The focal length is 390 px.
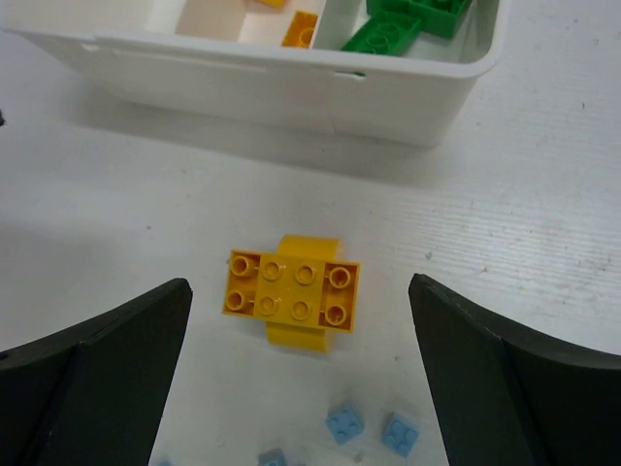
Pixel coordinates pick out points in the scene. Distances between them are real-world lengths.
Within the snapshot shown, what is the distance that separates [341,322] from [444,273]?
91mm

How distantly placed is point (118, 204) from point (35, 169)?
0.304 ft

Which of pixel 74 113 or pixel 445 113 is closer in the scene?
pixel 445 113

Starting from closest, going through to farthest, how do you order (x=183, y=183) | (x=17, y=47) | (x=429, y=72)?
(x=429, y=72), (x=183, y=183), (x=17, y=47)

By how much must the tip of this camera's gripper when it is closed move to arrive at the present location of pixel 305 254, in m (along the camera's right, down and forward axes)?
(0.002, -0.009, 0.048)

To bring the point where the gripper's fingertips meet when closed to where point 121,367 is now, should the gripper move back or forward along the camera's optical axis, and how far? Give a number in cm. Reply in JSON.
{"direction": "back", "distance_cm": 5.1}

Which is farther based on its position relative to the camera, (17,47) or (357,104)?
(17,47)

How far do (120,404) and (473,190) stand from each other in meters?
0.213

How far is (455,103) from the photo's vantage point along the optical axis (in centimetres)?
18.2

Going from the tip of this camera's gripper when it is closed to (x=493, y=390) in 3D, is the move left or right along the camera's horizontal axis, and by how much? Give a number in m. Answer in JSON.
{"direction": "right", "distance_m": 0.044}

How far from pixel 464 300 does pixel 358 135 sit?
16.7 centimetres

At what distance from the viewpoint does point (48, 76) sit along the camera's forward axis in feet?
1.093

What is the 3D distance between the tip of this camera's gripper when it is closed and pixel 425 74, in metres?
0.099

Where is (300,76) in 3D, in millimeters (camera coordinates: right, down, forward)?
(-6, -78, 187)

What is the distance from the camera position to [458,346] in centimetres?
10.1

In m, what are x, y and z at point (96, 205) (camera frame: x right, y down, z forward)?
(-0.166, -0.023, 0.293)

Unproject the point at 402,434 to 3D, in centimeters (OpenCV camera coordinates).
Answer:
(5.0, 11.0, 21.1)

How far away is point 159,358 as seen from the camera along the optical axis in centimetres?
12.1

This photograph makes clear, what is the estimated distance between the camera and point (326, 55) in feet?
0.547

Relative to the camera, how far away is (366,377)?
0.225 meters

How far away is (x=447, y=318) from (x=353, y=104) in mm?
136

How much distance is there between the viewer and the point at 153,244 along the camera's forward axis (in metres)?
0.275

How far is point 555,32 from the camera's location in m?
0.242

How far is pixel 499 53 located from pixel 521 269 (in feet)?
0.404

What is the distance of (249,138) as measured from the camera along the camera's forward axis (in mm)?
275

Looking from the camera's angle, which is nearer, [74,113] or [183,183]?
[183,183]

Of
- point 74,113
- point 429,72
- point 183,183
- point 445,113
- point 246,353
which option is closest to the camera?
point 429,72
